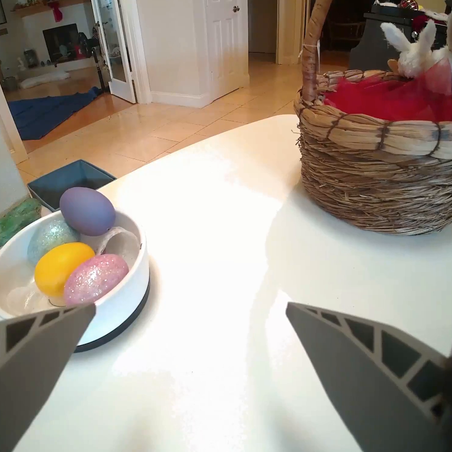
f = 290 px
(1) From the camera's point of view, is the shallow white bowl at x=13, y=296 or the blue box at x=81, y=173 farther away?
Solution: the blue box
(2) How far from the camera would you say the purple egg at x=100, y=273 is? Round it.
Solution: roughly 22 centimeters
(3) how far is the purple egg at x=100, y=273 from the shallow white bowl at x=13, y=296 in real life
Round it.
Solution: roughly 9 centimeters
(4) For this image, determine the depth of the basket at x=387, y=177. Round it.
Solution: roughly 25 centimeters
